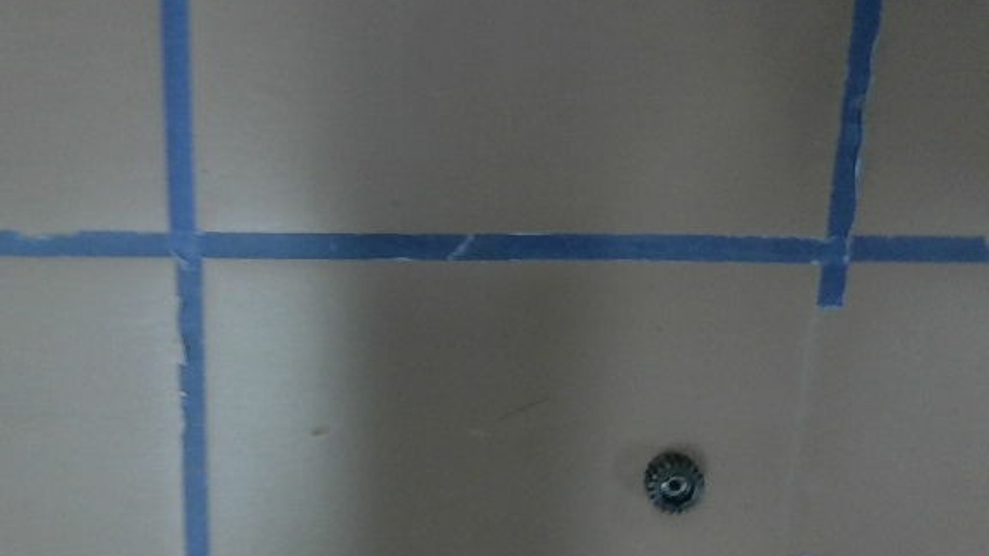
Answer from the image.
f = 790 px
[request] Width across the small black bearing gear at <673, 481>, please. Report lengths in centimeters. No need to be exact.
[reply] 2 cm
